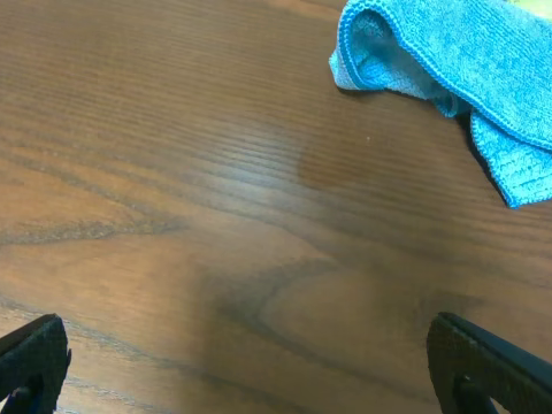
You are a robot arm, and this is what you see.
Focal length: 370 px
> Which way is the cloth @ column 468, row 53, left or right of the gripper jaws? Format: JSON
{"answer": "right"}
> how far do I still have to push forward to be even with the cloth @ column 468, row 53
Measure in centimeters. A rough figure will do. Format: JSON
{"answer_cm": 15}
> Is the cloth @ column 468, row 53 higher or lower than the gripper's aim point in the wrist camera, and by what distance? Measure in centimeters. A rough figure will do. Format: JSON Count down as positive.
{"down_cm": -6}
